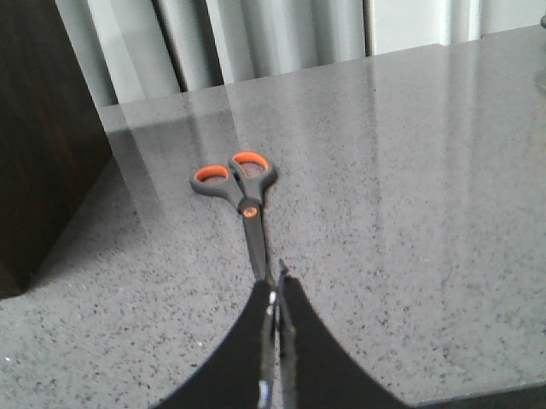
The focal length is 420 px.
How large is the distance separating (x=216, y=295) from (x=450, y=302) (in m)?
0.136

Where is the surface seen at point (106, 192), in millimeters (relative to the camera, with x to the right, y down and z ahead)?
(-169, -3, 418)

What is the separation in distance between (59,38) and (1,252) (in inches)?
9.05

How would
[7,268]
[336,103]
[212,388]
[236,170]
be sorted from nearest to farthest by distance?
[212,388], [7,268], [236,170], [336,103]

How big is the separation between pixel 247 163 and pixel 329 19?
0.382 meters

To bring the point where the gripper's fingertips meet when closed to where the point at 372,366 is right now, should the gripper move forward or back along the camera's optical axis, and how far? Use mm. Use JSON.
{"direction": "forward", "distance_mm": 82}

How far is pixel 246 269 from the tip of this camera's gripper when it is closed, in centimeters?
16.4

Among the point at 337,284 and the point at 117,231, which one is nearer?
the point at 337,284

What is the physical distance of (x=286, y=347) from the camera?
83mm

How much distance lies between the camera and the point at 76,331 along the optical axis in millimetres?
253

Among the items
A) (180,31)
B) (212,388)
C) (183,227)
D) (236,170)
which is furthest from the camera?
(180,31)

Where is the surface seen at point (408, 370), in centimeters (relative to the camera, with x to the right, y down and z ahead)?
(6.1, 8.1, 19.5)

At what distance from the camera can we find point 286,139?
470mm

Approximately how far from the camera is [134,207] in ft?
1.251

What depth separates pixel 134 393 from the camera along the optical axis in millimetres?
209

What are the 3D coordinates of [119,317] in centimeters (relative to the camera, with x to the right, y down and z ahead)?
(-9.6, 7.5, 25.8)

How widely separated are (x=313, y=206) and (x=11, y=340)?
221 millimetres

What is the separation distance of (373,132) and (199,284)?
0.263 metres

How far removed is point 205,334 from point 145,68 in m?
0.570

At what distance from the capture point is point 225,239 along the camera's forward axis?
313 millimetres

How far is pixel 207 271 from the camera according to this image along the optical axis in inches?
11.17

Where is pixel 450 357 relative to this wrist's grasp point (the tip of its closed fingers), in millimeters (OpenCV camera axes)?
(81, 44, 80)

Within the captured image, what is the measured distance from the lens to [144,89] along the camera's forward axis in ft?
2.353

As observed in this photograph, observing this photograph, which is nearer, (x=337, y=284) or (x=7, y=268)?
(x=337, y=284)

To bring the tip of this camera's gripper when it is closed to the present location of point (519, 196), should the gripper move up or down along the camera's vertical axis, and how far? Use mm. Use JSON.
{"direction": "up", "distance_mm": 31}

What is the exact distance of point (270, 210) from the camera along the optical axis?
1.119 feet
